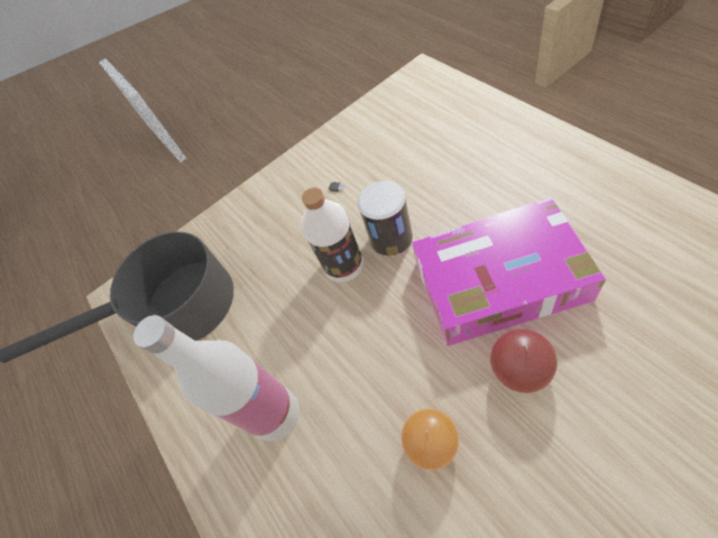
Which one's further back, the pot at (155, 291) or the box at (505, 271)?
the pot
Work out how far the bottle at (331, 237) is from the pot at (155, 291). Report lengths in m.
approximately 0.385 m
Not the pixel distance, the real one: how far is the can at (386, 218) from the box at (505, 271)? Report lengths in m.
approximately 0.185 m
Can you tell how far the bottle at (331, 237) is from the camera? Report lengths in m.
approximately 0.632 m
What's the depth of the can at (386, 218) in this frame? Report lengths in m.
approximately 0.652 m
